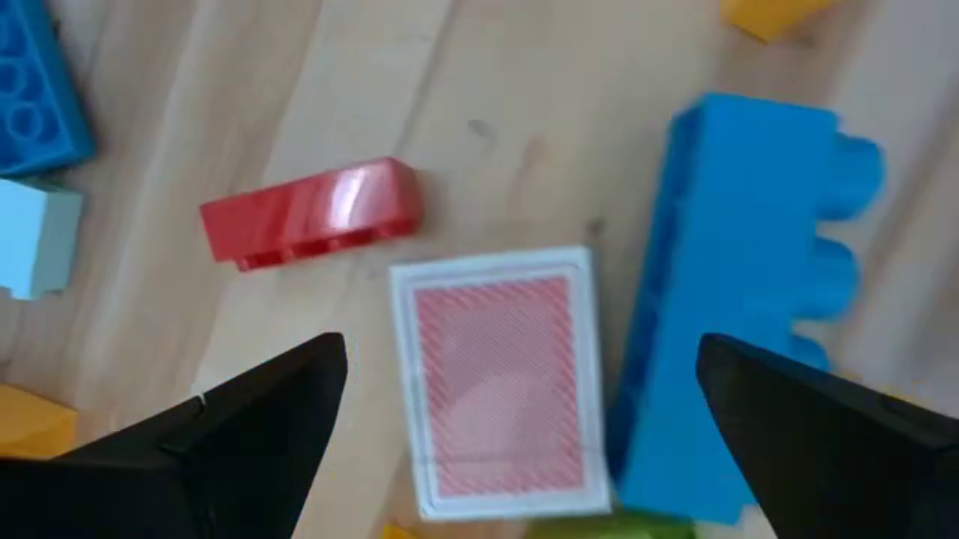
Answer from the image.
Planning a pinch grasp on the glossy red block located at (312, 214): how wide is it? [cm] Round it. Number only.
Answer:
3
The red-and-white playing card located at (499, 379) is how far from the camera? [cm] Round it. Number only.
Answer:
17
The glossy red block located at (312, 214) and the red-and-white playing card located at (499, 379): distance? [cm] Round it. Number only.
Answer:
8
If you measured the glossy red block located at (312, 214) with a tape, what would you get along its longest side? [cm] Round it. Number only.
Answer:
7
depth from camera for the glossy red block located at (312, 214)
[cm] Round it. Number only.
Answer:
15
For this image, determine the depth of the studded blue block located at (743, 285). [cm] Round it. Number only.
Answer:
15
